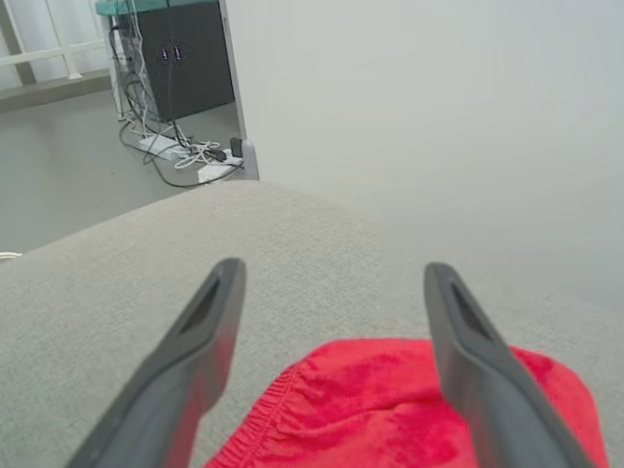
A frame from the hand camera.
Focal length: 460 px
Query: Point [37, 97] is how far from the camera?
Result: Roughly 268.1 centimeters.
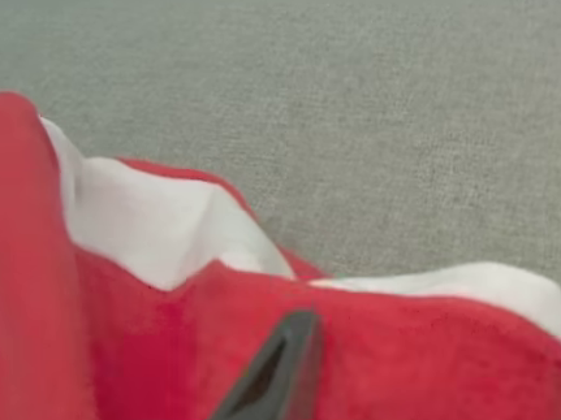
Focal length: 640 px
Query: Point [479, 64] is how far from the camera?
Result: Roughly 26.1 centimeters.
